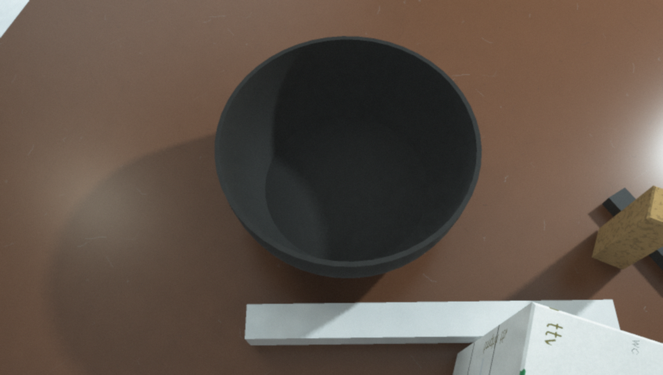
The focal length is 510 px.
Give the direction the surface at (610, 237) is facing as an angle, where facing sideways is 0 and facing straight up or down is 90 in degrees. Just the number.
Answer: 0
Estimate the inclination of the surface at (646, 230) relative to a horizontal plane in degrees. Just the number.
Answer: 90
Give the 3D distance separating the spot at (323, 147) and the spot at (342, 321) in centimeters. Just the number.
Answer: 10
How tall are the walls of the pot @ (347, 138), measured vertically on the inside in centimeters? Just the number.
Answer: 5
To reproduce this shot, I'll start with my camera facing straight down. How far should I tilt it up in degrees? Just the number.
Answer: 26
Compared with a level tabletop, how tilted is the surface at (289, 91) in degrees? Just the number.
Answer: 74
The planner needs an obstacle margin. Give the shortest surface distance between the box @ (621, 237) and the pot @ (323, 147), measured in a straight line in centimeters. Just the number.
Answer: 7
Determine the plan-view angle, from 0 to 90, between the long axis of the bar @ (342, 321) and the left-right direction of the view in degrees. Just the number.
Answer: 1
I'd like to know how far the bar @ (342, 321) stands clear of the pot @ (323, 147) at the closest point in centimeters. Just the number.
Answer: 1
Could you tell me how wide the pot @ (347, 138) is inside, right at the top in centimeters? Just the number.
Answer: 11
